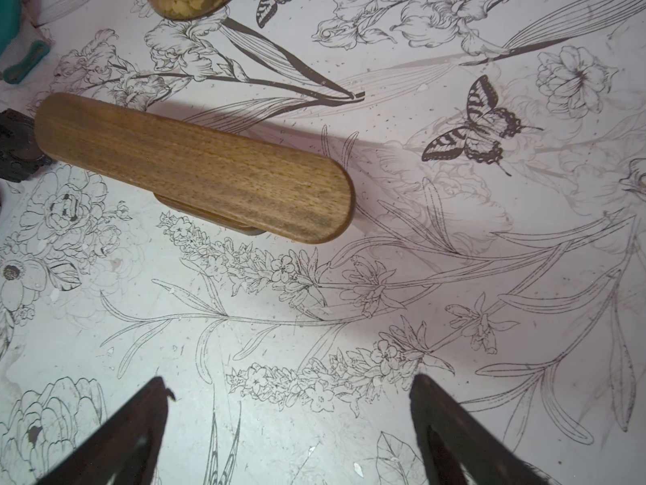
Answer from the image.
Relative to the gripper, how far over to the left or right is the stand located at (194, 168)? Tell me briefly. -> Close to 6.3 centimetres left.
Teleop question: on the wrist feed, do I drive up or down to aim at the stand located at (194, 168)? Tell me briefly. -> Should be up.
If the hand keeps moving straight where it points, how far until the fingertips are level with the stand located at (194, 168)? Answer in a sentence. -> The stand located at (194, 168) is 11.4 centimetres ahead.
